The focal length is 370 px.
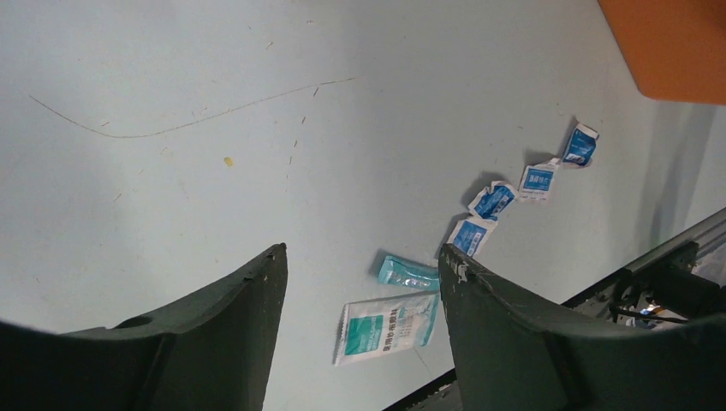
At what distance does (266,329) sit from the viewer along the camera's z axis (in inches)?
4.61

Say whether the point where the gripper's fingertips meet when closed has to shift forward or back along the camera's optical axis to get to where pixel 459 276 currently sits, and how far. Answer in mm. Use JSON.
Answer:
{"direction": "back", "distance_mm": 33}

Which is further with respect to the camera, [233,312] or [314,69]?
[314,69]

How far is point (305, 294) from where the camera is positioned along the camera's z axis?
27.6 cm

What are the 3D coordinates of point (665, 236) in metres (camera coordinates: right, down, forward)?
(0.448, 0.046, 0.544)

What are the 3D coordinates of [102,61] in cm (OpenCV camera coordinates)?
(-12.8, -7.0, 17.7)

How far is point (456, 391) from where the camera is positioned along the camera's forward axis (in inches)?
15.99

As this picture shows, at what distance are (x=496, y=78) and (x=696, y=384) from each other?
0.293m

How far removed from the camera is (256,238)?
0.798 ft

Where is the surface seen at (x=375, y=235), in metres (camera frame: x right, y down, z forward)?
(0.008, 0.023, 0.289)

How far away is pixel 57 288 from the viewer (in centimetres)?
19.9

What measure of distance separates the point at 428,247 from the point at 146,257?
21.1 centimetres

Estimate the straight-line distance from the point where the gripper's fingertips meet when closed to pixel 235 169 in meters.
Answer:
0.115

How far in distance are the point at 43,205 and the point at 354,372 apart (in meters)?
0.256

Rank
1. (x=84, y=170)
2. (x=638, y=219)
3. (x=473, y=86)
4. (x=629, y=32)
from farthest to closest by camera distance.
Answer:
(x=638, y=219) > (x=629, y=32) > (x=473, y=86) > (x=84, y=170)

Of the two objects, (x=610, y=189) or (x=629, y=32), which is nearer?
(x=629, y=32)

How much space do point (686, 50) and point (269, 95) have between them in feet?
1.134

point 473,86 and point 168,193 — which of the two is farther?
point 473,86

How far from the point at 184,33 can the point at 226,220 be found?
107 mm

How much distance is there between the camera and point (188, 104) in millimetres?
200

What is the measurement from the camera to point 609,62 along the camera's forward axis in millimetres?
355

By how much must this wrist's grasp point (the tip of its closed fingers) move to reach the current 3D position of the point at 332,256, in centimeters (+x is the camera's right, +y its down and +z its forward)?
(-2.3, 1.9, 12.7)

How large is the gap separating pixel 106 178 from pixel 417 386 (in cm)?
33.0

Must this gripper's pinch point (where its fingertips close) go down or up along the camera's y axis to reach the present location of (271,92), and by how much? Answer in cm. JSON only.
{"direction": "up", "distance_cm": 8.6}

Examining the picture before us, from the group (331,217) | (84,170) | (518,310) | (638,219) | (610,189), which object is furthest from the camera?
(638,219)

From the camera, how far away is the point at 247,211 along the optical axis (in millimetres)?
235

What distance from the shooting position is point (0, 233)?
180mm
